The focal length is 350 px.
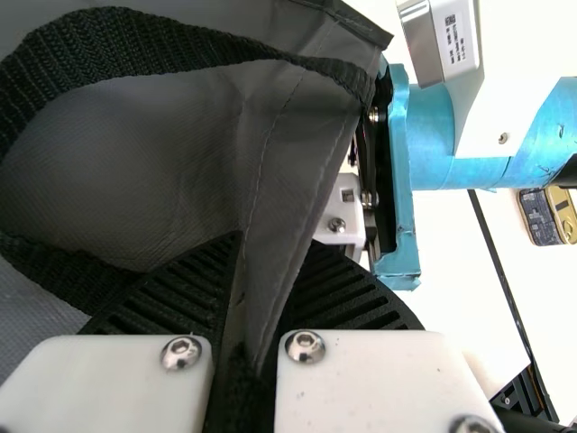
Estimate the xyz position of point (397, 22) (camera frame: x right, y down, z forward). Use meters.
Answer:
(0.154, -0.267, 0.494)

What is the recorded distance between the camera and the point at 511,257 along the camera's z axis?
1.703 feet

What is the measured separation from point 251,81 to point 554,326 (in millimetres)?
605

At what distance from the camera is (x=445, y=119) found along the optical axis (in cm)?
16.6

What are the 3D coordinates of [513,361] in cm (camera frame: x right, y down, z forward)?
(31.0, 20.7, 47.9)

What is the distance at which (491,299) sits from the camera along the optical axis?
47.8 cm

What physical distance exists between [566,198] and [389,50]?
0.35 m

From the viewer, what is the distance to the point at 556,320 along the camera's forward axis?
1.792ft

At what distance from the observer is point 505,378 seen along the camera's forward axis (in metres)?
0.47

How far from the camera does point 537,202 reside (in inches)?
20.72

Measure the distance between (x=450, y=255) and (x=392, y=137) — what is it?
355 mm

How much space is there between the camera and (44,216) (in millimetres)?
160

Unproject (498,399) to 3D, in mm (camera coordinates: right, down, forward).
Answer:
(275, 247, 456)

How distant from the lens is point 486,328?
46.3 centimetres

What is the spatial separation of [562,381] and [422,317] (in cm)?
30.7

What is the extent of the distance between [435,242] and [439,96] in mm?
312

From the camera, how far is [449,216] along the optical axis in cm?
46.5
